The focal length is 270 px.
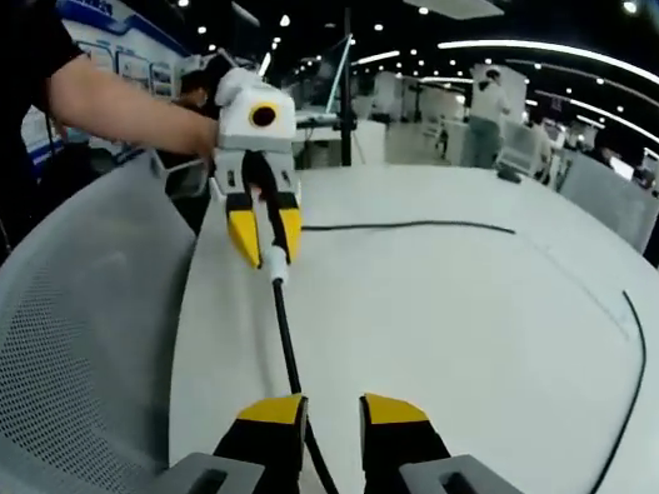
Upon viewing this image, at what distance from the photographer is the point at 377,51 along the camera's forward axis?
445.1cm

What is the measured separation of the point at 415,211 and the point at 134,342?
48.7 centimetres

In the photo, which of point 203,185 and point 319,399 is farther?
point 203,185

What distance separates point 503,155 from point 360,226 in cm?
314.3

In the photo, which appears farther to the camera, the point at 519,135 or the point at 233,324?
the point at 519,135

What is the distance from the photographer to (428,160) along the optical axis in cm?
385.2

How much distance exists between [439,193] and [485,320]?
16.27 inches

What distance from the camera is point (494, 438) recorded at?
13.6cm

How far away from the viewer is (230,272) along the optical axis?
12.90 inches

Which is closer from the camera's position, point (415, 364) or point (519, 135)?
point (415, 364)

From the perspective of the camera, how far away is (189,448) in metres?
0.134

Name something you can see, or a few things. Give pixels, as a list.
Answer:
- cable [289,358]

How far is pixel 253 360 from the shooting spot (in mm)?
213

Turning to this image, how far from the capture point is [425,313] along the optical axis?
0.263 meters

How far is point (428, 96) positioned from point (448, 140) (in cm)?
184.6

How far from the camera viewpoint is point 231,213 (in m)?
0.216

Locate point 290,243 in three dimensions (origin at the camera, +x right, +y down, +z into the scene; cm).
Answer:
(-3.3, -0.3, 22.6)

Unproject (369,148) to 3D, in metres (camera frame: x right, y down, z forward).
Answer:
(0.320, -0.792, 2.001)
